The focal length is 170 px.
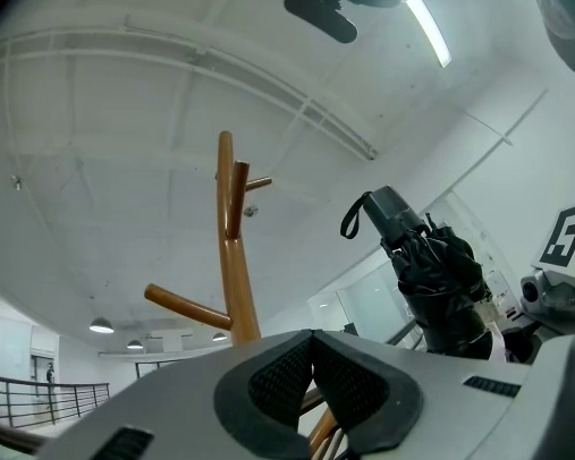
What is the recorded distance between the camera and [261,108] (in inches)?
71.12

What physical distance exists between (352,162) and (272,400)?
310.1 centimetres

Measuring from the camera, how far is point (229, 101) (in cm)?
166.4

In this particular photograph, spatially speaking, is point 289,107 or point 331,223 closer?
point 289,107

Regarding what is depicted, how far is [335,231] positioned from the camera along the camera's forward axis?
3024 millimetres

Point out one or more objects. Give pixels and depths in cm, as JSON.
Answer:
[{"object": "coat rack", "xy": [236, 277], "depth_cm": 18.5}]

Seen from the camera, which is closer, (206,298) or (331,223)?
(331,223)

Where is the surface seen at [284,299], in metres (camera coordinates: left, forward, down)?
(0.108, 4.011, 1.711)

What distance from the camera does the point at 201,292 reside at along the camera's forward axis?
4.020 meters

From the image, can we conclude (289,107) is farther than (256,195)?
No

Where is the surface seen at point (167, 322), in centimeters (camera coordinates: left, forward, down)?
(364.8, 421.2, 263.0)

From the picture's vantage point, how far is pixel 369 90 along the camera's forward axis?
5.679 feet

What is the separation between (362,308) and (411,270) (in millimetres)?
4796

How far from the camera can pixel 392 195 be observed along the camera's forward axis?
130 millimetres

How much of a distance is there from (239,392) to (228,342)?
671.6cm

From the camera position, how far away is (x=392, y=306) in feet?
11.097

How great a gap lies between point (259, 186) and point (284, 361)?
0.299 meters

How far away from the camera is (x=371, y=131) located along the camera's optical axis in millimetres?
2201
